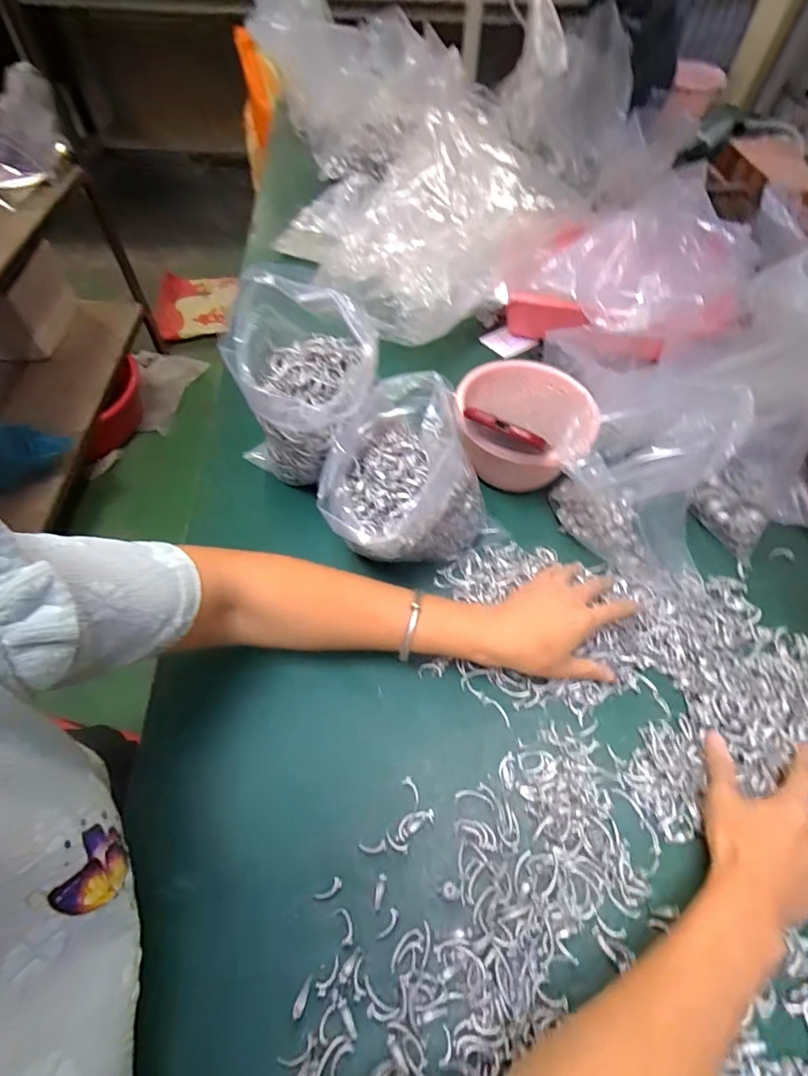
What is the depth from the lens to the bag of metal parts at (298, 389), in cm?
48.2
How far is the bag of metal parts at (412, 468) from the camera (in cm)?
46.7
